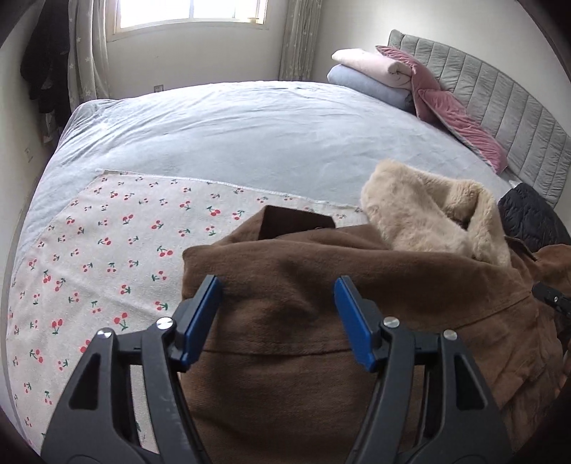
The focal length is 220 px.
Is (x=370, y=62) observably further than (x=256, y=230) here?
Yes

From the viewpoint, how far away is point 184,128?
0.39 m

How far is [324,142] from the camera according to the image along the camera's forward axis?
0.41 m

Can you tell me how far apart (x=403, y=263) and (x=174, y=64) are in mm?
2082

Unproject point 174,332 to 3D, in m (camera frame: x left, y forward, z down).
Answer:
(0.039, 0.070, 0.039)

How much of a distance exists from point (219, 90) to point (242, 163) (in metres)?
0.56

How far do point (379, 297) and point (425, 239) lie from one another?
83 mm

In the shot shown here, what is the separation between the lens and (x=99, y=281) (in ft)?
0.48

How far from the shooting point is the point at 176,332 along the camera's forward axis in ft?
0.23

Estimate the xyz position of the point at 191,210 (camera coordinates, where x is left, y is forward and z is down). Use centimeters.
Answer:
(9.7, 23.0, -2.0)

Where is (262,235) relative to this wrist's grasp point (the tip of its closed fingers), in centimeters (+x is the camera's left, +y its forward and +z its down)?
(1.3, 4.8, -3.0)

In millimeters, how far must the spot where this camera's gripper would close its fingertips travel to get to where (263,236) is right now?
59

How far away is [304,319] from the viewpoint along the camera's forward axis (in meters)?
0.11

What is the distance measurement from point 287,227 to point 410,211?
4.85 inches

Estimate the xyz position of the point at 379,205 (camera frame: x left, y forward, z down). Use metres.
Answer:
(-0.108, 0.218, -0.025)

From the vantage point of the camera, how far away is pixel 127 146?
0.33 metres

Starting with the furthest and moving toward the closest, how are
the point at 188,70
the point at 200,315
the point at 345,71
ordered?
the point at 188,70 → the point at 345,71 → the point at 200,315

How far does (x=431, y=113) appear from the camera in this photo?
34.43 inches

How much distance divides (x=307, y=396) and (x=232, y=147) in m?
0.35

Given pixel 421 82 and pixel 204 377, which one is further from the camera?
pixel 421 82

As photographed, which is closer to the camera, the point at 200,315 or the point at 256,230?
the point at 200,315

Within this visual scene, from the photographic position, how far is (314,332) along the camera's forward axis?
110 millimetres

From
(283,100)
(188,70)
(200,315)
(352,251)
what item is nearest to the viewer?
(200,315)

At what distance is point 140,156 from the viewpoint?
302mm

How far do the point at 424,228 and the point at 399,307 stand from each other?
87 mm

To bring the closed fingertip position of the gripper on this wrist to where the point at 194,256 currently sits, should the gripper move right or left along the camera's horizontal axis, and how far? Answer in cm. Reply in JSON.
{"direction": "left", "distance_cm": 5.3}

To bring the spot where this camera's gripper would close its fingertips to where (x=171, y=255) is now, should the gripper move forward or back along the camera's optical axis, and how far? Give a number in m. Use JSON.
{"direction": "forward", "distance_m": 0.054}
